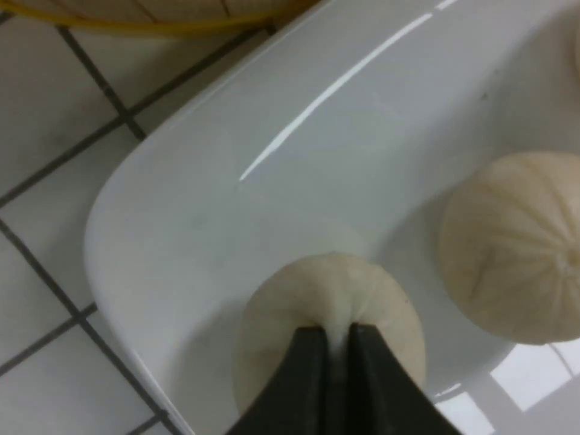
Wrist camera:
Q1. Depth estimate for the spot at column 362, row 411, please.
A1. about 3.6 inches

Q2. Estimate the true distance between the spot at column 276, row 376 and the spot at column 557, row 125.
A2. about 4.5 inches

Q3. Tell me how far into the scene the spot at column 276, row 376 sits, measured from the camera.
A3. about 3.6 inches

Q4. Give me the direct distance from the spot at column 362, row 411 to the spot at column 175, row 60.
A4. about 4.1 inches

